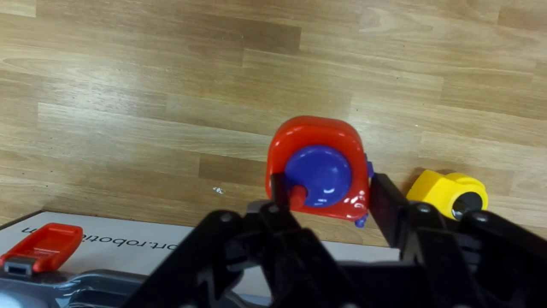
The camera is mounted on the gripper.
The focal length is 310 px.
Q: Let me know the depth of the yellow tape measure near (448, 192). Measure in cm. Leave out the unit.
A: 28.7
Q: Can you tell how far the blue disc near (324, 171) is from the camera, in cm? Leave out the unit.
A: 15.7
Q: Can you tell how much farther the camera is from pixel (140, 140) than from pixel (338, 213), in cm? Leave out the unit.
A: 15.2
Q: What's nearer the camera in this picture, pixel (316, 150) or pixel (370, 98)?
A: pixel (316, 150)
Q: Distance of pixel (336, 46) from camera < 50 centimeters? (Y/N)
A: Y
